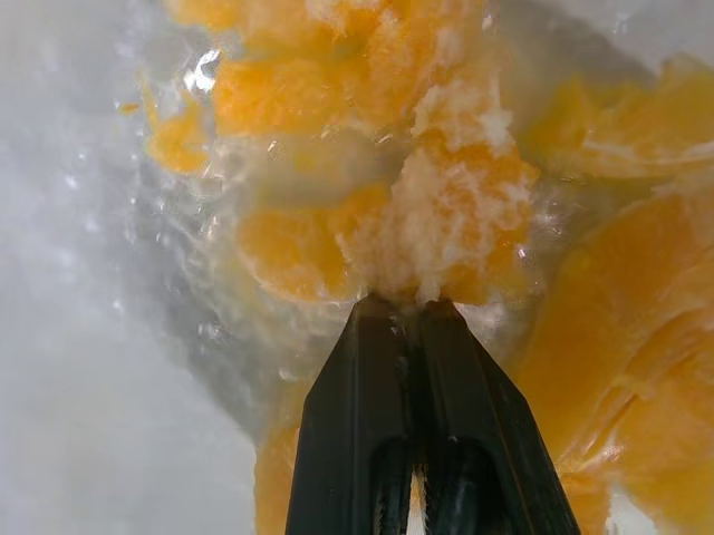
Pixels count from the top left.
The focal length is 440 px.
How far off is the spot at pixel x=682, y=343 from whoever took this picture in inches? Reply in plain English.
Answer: The estimated depth of the spot at pixel x=682, y=343 from the camera is 3.2 in.
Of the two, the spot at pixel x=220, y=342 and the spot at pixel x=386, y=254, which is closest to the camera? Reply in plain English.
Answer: When the spot at pixel x=220, y=342 and the spot at pixel x=386, y=254 are compared by distance to the camera, the closer is the spot at pixel x=386, y=254.
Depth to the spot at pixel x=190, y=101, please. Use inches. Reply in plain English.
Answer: Relative to the camera, the spot at pixel x=190, y=101 sits at a depth of 3.9 in.
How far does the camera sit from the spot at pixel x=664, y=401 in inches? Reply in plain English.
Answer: From the viewpoint of this photo, the spot at pixel x=664, y=401 is 3.3 in away.
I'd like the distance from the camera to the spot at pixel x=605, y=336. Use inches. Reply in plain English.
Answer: The range from the camera to the spot at pixel x=605, y=336 is 3.3 in.
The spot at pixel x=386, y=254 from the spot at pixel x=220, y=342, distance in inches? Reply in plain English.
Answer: The spot at pixel x=220, y=342 lies at a distance from the spot at pixel x=386, y=254 of about 2.4 in.
